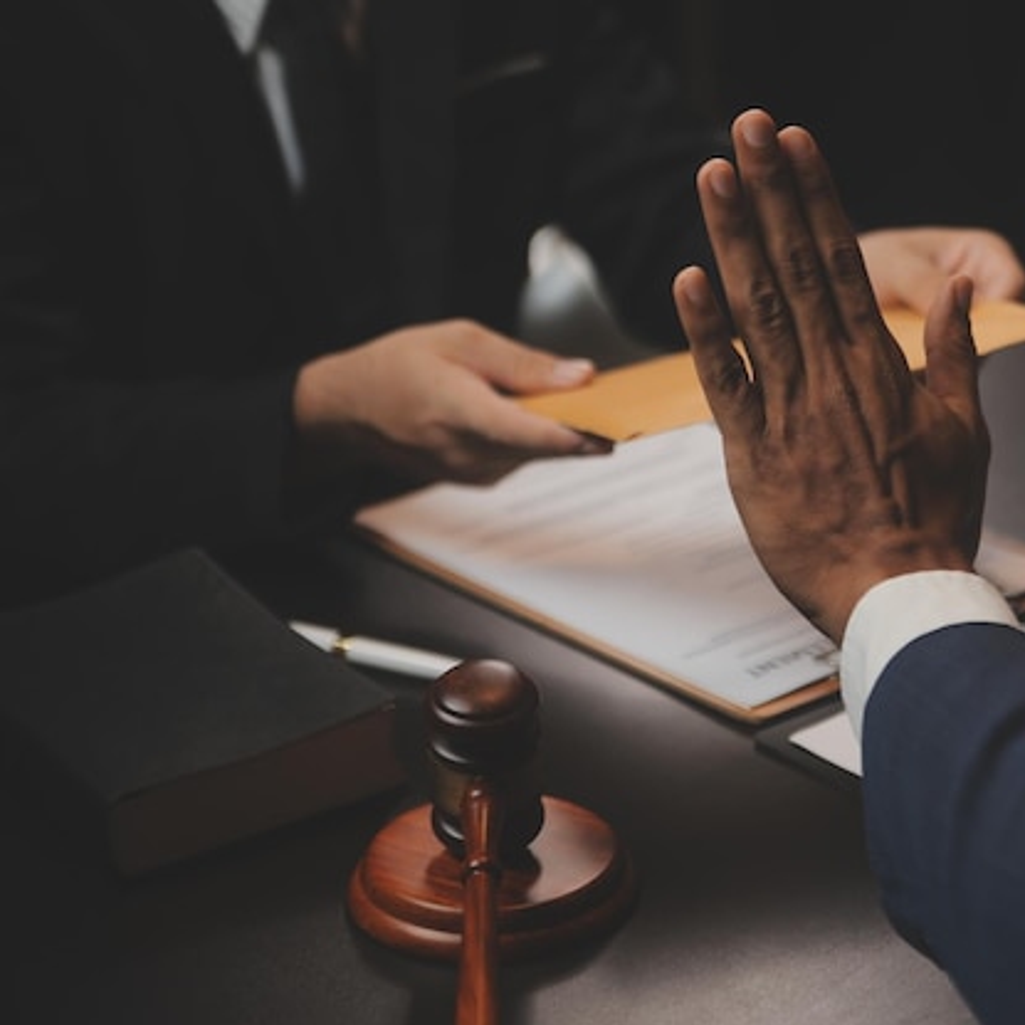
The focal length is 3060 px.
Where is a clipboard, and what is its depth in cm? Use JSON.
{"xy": [653, 537], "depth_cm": 146.3}
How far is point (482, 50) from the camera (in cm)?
177.4
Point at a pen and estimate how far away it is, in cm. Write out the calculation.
Position in the image: (376, 653)
Endpoints: (290, 626), (460, 663)
Span in the image = √((460 - 290)² + (663 - 626)²) = 174 px
Real span ≈ 7.6 cm
Distance from the camera = focal length · real span / span in the image = 3060 · 7.6 / 174 = 133.7 cm
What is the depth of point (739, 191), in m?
1.198
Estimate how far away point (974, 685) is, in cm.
108.1
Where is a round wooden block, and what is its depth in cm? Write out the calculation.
Position in the image: (527, 900)
Endpoints: (349, 895), (633, 880)
Span in the image = √((633 - 349)² + (895 - 880)²) = 284 px
Real span ≈ 10.8 cm
Distance from the camera = focal length · real span / span in the image = 3060 · 10.8 / 284 = 116.4 cm
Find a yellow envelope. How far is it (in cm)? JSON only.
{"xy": [685, 396], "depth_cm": 134.5}
